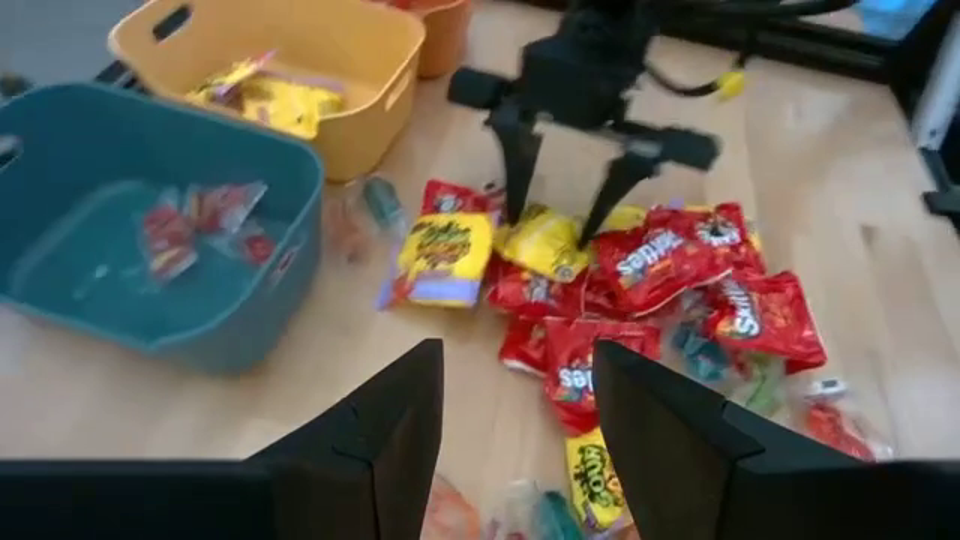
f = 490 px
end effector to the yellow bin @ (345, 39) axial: 36.1 centimetres.
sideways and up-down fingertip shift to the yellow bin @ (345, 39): 13.0 centimetres to the left; 10.4 centimetres up.
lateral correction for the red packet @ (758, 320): 16.7 centimetres to the right.
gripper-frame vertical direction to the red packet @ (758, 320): Down.
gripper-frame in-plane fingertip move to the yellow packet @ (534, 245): 2.4 centimetres to the right; 4.0 centimetres down.
